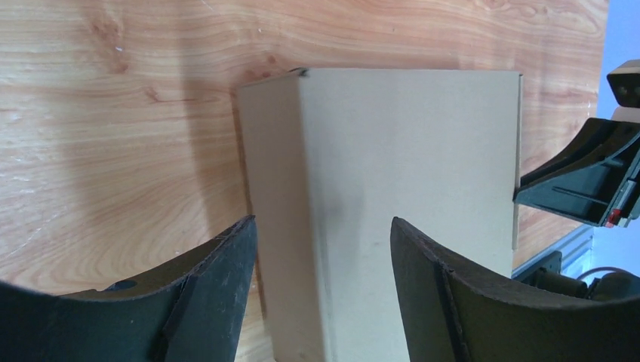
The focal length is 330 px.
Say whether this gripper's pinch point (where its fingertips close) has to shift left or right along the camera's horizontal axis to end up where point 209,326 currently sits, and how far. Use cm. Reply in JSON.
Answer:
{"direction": "left", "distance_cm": 3.1}

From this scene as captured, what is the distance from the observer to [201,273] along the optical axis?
8.3cm

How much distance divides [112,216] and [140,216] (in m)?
0.013

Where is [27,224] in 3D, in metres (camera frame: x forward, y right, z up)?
(0.154, -0.143, -0.019)

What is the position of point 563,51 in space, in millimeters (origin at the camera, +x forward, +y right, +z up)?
(493, 363, 203)

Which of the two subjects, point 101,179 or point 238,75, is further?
point 238,75

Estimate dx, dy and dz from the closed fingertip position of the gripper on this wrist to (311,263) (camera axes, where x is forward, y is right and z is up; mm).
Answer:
(23, -6, -24)

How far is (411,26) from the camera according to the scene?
291mm

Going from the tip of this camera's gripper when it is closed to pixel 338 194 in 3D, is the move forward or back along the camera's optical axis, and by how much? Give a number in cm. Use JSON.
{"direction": "forward", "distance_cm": 2.2}

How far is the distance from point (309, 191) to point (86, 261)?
124 mm

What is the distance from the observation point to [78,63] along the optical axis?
0.516ft

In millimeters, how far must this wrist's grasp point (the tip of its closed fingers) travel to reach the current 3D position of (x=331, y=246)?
28

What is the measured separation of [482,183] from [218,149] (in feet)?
0.692

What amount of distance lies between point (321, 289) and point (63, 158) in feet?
0.475

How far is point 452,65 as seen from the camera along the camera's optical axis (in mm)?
334

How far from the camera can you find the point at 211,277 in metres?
0.089

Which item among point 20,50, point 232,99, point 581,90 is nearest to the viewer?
point 20,50

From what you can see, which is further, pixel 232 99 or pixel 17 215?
pixel 232 99

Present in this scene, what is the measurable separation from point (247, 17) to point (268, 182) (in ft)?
0.347

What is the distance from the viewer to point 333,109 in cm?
16.3

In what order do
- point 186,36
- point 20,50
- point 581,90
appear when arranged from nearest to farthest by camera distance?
point 20,50 < point 186,36 < point 581,90

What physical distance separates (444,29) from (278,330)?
30.8 centimetres

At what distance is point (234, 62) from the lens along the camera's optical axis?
202 mm

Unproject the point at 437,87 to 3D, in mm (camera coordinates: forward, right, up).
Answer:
(215, 74, 64)

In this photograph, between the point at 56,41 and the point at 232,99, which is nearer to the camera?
the point at 56,41

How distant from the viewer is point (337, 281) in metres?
0.178

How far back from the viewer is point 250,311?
0.232 m
